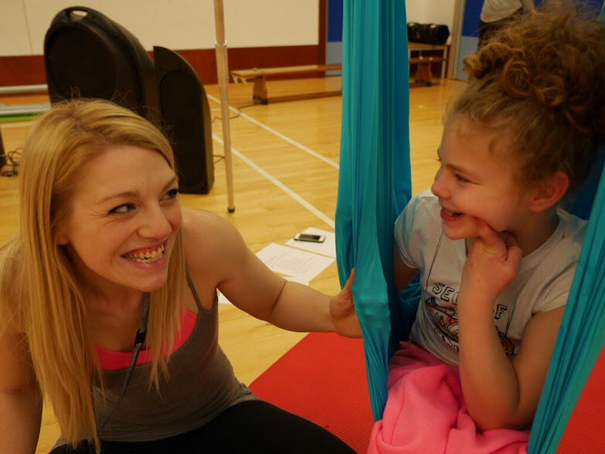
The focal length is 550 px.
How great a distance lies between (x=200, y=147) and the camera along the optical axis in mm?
3000

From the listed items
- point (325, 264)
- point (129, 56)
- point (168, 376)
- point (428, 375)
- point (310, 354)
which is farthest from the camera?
point (129, 56)

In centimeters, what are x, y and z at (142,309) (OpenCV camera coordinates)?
(-29, 15, 101)

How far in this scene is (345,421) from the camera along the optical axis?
145 cm

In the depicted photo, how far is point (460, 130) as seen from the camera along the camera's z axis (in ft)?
2.38

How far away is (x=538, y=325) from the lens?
2.52 feet

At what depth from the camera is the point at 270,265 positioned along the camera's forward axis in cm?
222

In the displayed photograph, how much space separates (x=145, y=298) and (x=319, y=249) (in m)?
1.42

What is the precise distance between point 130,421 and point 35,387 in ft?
0.63

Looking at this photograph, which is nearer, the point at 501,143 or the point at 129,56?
the point at 501,143

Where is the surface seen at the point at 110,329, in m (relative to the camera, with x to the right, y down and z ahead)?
(-0.35, 0.19, 1.01)

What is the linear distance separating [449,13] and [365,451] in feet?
21.0

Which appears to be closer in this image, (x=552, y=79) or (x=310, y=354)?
(x=552, y=79)

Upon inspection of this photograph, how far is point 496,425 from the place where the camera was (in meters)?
0.76

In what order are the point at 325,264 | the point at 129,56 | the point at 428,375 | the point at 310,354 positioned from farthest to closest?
the point at 129,56
the point at 325,264
the point at 310,354
the point at 428,375

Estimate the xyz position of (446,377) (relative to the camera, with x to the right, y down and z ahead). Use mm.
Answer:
(225, 235, 862)

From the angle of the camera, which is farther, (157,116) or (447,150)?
(157,116)

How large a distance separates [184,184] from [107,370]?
215 cm

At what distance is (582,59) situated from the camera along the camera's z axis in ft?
2.15

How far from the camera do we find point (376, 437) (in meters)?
0.77

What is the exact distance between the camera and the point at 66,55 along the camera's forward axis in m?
2.98

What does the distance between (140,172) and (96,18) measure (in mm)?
2357

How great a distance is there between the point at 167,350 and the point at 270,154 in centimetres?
294
